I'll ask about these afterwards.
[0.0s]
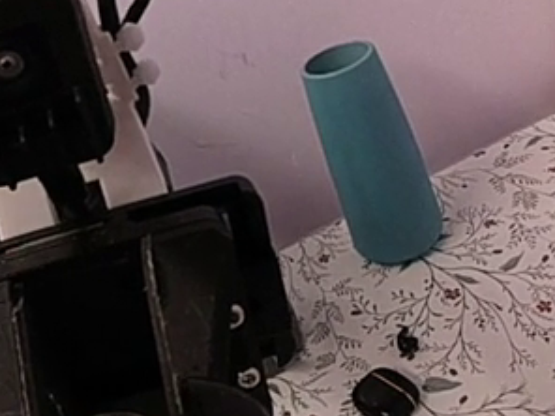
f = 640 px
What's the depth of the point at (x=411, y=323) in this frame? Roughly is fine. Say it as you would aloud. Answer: twenty-two inches
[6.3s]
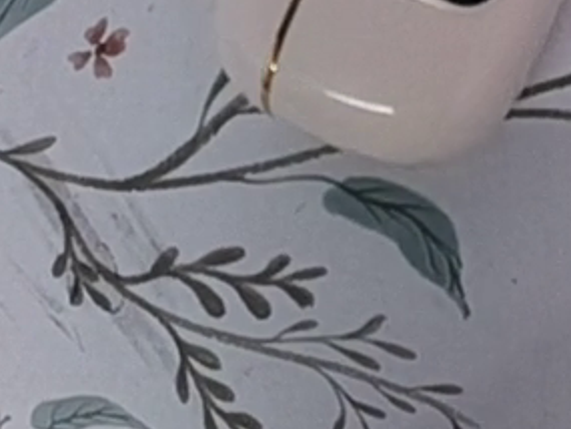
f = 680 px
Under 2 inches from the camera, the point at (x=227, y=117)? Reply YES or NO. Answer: NO
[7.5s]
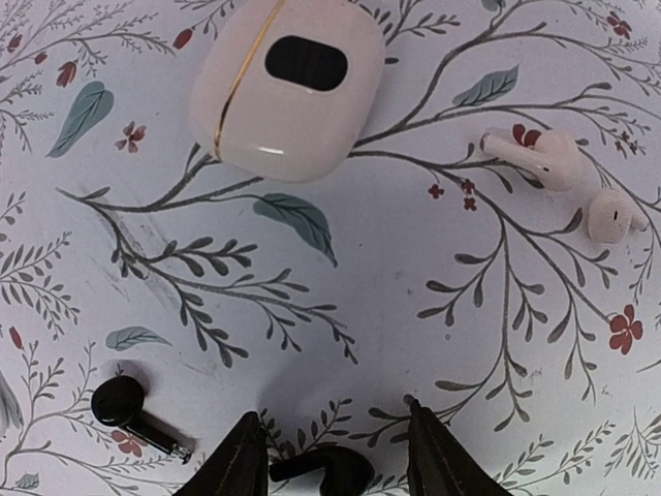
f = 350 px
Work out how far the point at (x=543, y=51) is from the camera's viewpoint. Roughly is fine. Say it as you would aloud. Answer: four inches
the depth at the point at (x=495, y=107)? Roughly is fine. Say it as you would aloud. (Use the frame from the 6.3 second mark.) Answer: three inches
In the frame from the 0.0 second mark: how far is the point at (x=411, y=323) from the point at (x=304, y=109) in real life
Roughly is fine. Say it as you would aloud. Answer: twelve inches
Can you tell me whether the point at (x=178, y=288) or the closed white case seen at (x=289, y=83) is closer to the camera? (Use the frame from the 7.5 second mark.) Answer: the closed white case seen at (x=289, y=83)
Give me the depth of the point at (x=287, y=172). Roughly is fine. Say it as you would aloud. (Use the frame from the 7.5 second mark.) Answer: three inches
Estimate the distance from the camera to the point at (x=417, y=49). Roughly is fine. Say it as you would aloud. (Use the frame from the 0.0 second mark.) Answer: thirty inches
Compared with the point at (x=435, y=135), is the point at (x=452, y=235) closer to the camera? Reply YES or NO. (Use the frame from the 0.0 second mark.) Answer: YES
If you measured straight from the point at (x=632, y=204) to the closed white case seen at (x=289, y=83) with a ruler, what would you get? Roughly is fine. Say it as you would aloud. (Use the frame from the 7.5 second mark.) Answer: five inches
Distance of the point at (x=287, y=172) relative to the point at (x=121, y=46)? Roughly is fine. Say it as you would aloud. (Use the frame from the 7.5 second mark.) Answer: three inches
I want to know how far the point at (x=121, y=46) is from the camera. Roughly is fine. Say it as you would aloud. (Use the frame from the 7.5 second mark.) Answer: four inches
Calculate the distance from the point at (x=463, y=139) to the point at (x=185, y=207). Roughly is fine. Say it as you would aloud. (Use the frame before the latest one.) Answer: two inches
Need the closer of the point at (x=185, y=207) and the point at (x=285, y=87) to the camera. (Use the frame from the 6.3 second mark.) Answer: the point at (x=285, y=87)
